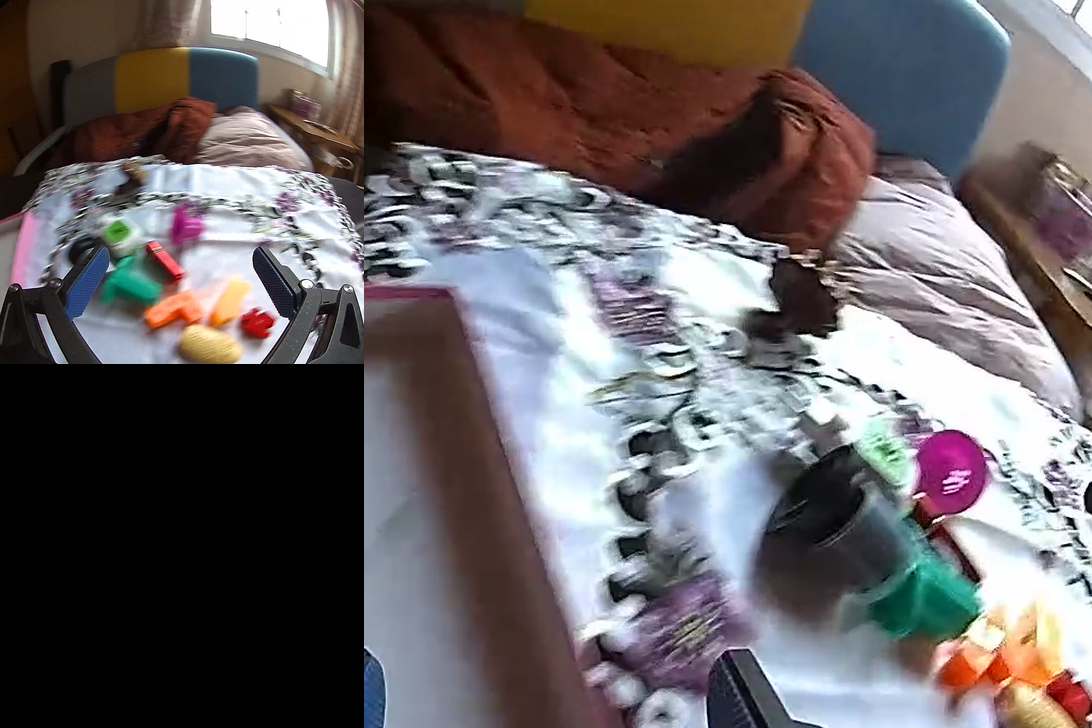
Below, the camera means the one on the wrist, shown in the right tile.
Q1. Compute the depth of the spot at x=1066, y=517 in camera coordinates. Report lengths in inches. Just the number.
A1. 21.6

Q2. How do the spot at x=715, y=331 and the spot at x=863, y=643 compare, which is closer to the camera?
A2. spot at x=863, y=643

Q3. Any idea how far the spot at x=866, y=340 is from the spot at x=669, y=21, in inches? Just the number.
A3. 23.5

